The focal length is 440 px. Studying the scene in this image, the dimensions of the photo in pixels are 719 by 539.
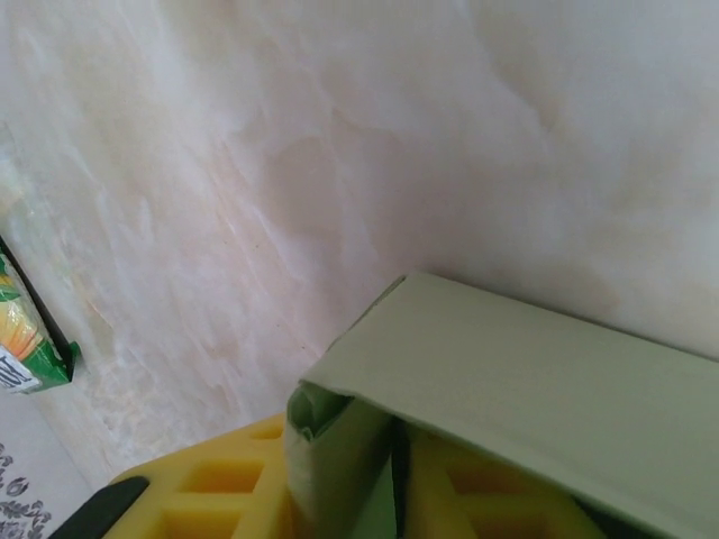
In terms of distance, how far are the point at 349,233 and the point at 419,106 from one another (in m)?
0.030

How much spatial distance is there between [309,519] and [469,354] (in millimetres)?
33

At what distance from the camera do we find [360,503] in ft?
0.248

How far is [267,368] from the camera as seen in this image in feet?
0.445

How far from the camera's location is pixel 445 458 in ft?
0.230

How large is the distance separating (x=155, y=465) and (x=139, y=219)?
0.318ft

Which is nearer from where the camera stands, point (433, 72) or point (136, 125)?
point (433, 72)

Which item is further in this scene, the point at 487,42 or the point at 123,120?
the point at 123,120

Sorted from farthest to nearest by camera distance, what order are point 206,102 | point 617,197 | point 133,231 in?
point 133,231 > point 206,102 > point 617,197

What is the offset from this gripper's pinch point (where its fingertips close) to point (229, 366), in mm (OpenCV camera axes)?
(-42, -3, 55)

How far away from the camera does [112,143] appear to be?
132mm

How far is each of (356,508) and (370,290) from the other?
0.043m

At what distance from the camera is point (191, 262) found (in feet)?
0.442

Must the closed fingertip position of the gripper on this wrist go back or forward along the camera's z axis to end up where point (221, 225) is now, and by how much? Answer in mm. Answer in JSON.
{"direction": "forward", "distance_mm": 24}

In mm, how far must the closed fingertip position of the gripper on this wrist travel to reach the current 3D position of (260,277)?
48

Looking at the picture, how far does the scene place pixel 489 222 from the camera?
75 millimetres

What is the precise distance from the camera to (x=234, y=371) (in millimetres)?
149

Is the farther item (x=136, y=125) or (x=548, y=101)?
(x=136, y=125)

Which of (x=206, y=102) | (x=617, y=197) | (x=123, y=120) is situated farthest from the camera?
(x=123, y=120)

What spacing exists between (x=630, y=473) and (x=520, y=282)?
0.112 feet

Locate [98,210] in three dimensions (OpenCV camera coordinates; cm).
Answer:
(-9.1, -2.2, 15.7)

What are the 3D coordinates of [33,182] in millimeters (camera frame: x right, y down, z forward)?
(-131, -37, 180)

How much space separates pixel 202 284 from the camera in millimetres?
136

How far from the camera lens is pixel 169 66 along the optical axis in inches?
4.08

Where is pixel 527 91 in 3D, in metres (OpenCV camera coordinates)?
(0.025, -0.026, 0.063)

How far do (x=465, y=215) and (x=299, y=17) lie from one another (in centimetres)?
4.6

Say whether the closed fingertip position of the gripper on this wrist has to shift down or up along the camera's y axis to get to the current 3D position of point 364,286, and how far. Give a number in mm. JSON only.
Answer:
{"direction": "up", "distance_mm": 31}
